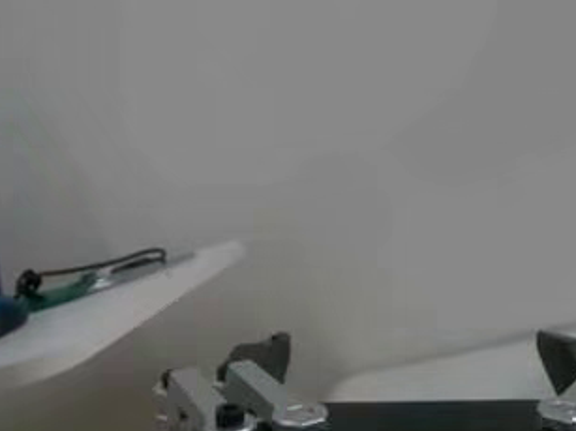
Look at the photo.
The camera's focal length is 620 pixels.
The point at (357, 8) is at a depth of 0.722 metres.
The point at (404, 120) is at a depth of 0.726 metres.
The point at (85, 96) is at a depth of 0.858 metres.
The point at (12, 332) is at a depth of 0.525 metres.
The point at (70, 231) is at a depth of 0.902 metres.
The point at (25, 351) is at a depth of 0.428 metres.
